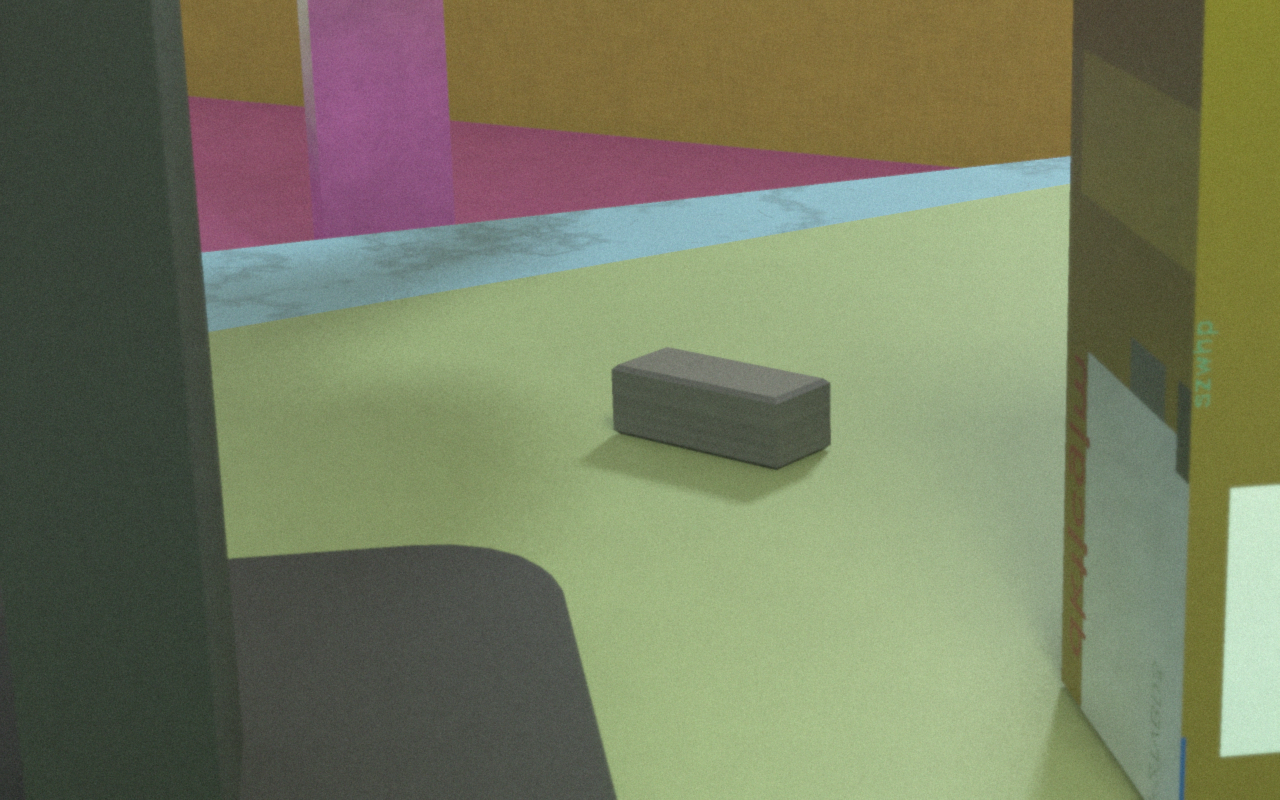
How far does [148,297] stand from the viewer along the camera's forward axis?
0.310 metres

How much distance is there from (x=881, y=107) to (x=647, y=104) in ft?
1.495

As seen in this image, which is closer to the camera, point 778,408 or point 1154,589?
point 1154,589

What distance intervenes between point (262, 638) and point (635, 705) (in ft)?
0.210

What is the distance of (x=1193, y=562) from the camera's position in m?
0.351

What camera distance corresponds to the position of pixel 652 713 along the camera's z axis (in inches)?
16.37

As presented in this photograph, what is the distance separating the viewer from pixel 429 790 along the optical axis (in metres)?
0.368

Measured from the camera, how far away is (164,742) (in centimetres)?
32.7

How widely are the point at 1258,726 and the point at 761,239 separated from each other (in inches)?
15.16

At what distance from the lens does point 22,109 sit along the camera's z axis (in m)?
0.302

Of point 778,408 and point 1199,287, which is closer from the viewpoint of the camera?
point 1199,287

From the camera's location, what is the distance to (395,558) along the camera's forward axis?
460 mm

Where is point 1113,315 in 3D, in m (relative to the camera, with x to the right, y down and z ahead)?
(0.071, -0.013, 0.378)

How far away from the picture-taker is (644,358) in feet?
1.831

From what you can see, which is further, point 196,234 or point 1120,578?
point 1120,578

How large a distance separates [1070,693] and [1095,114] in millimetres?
99

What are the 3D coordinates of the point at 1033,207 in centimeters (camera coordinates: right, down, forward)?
(11.8, -5.8, 75.7)

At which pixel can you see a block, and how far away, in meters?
(722,407), 0.536 meters
